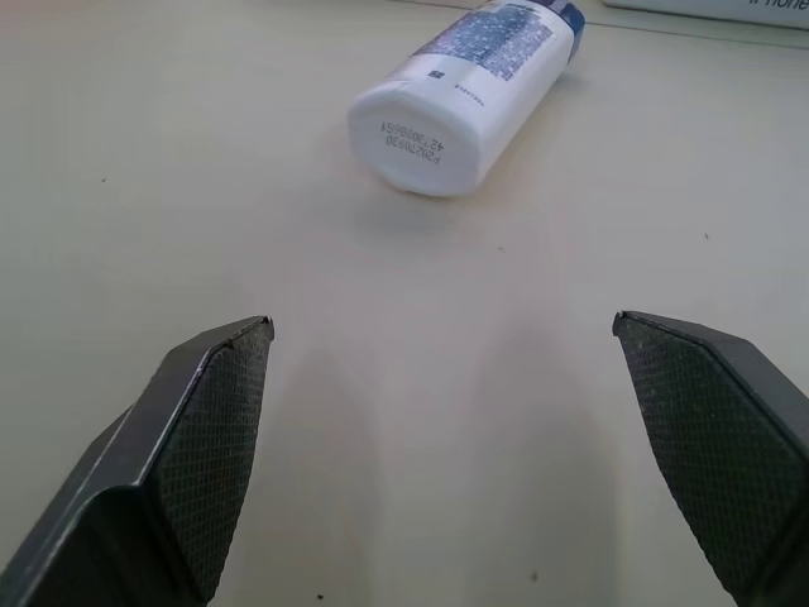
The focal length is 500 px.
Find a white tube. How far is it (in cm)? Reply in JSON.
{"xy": [434, 127], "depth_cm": 14.9}
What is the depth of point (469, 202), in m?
0.165
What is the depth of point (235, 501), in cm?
7.5
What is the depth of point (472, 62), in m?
0.162
